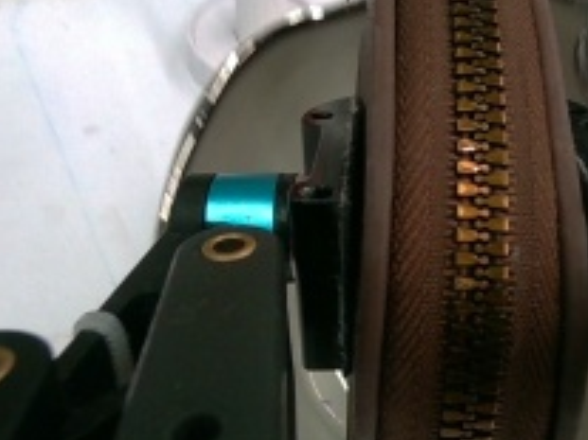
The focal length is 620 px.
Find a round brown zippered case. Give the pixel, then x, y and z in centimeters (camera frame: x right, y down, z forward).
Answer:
[461, 129], at (2.2, -1.2, 7.9)

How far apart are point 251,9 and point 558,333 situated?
0.620ft

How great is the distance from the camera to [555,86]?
0.264 feet

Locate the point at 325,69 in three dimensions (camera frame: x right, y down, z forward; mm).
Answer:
(9, -40, 164)

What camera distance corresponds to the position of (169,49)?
0.871 ft

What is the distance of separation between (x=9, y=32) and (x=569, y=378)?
26.1 cm

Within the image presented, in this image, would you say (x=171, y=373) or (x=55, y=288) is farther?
(x=55, y=288)

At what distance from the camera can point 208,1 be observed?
26.3 centimetres

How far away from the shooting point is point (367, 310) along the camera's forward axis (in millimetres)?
79

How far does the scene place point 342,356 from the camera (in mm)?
92

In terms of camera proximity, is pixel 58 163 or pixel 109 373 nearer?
pixel 109 373

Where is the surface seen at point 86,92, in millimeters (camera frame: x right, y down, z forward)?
(-78, -50, 251)

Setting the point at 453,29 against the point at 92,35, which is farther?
the point at 92,35

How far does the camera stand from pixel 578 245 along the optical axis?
7.3cm

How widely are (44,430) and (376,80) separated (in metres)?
0.06

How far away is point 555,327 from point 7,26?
262 millimetres

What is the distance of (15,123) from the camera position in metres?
0.24

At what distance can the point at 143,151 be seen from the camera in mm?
235
